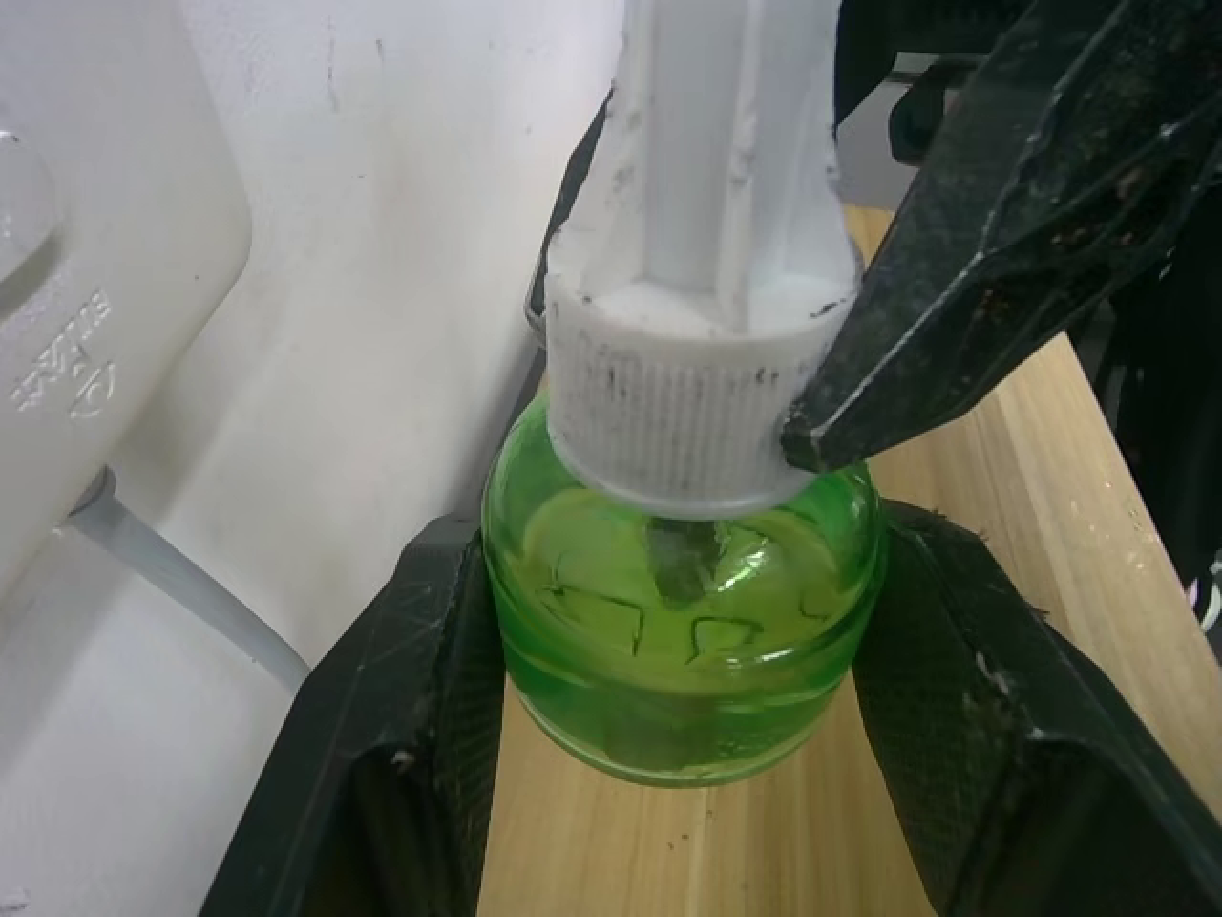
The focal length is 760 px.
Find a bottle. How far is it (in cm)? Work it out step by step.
Location: (680, 650)
Opposite edges: (488, 566), (854, 647)
Size in the image = sqrt((854 - 488)**2 + (647 - 566)**2) = 375 px
Real size ~ 3.7 cm
Depth = focal length * real size / size in the image = 760 * 3.7 / 375 = 7.5 cm
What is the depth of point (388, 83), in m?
0.220
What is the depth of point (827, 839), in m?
0.251
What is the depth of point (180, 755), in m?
0.170
